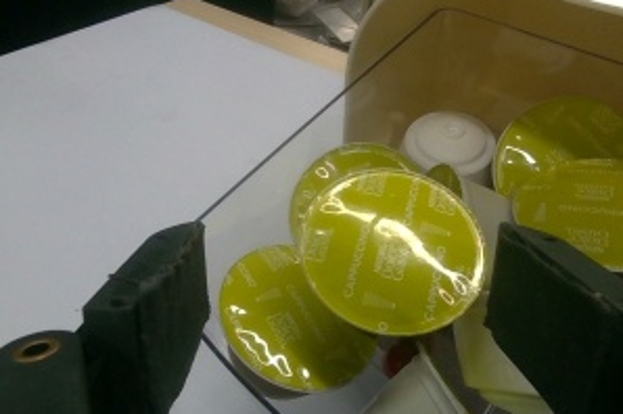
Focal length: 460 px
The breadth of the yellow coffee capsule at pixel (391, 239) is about 2 in.
